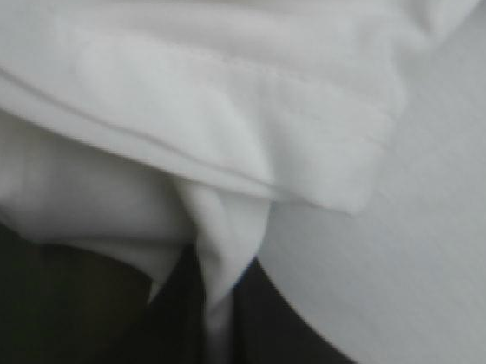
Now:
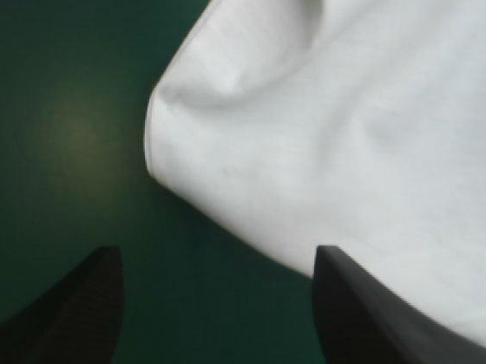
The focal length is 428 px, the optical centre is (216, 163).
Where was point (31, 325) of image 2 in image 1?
on the gripper
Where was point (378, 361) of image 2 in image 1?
on the gripper
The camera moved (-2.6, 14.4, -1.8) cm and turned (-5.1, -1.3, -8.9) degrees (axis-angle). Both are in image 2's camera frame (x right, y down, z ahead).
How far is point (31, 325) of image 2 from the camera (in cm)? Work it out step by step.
Match in image 1: it moves with the camera, so can't triangulate
Depth by eye ≈ 7.8 cm
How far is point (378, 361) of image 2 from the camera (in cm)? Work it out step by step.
Match in image 1: it moves with the camera, so can't triangulate
Depth by eye ≈ 7.8 cm
